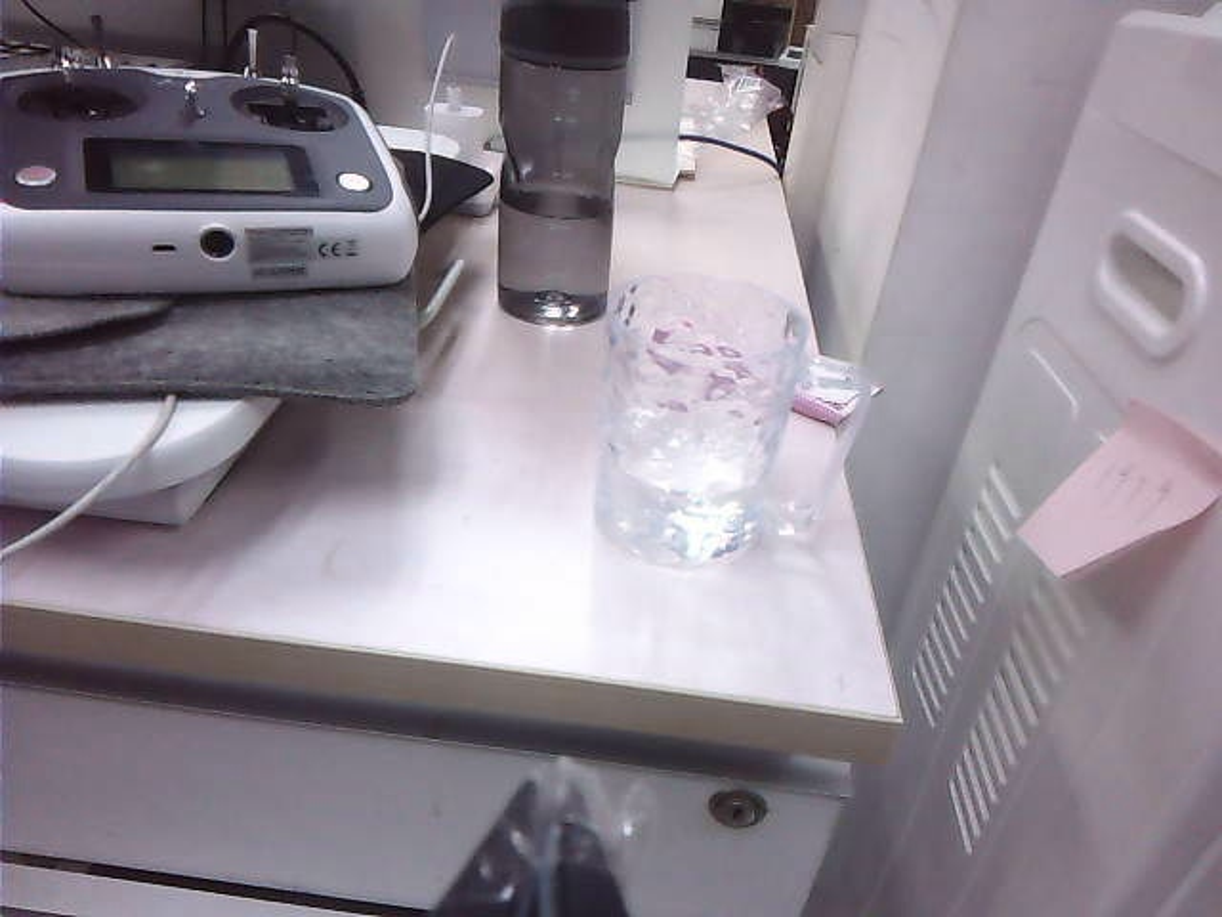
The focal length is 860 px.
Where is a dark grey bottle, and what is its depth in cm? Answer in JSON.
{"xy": [562, 163], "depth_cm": 49.0}
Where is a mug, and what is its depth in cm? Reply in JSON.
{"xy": [695, 421], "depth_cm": 31.6}
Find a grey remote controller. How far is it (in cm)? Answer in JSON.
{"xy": [191, 182], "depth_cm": 35.5}
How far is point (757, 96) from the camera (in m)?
1.103
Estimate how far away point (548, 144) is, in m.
0.483
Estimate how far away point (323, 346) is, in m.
0.340
